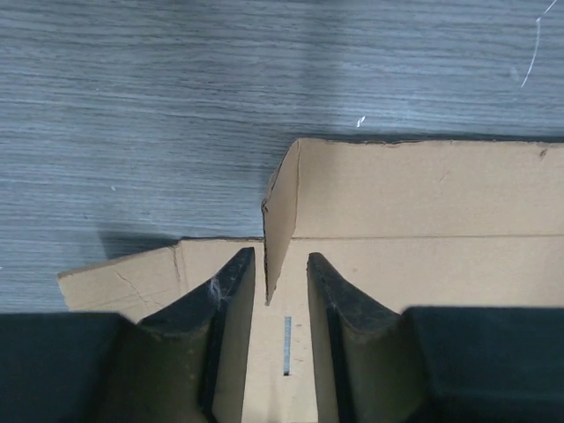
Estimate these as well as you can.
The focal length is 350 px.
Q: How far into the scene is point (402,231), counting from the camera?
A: 199 mm.
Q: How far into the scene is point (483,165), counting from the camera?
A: 182 mm.
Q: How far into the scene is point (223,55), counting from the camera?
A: 152 mm.
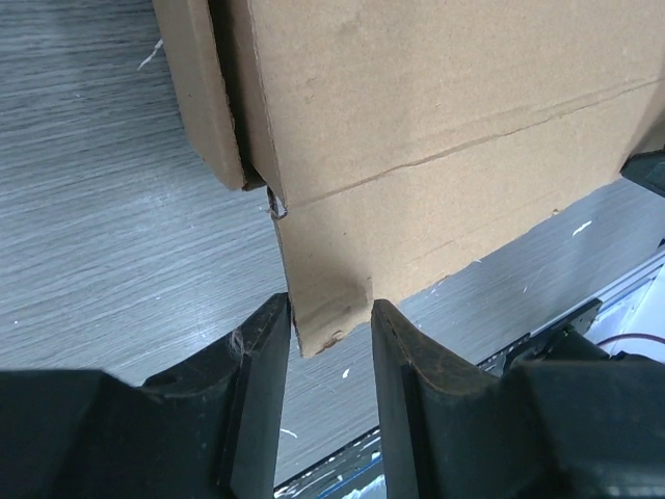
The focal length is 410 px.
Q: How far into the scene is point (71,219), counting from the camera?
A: 165 mm.
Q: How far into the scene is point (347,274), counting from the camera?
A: 127 mm.
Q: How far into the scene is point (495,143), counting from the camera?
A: 136 mm.
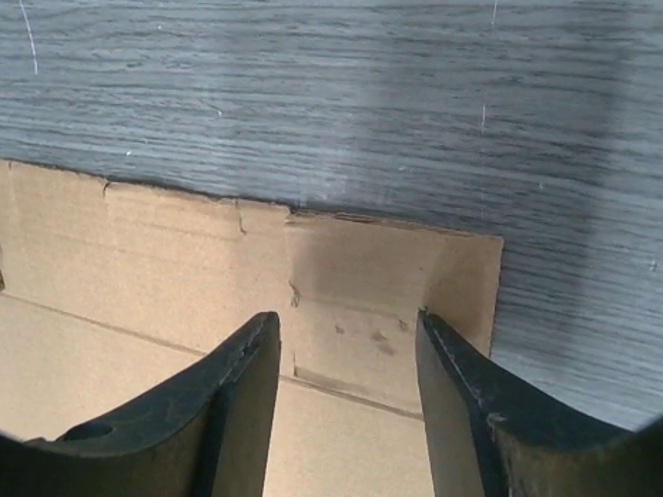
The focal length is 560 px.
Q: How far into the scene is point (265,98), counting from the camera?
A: 150 mm.
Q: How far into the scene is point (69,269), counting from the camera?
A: 211 mm.
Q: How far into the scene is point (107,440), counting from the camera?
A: 67 mm.
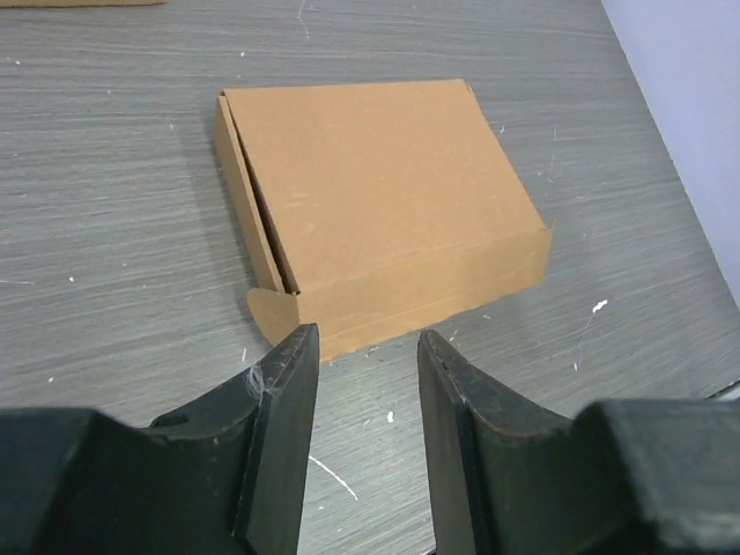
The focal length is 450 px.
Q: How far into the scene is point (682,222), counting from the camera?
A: 664 mm.
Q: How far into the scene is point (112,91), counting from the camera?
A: 383 mm.
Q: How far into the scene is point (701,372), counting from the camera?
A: 584 mm.
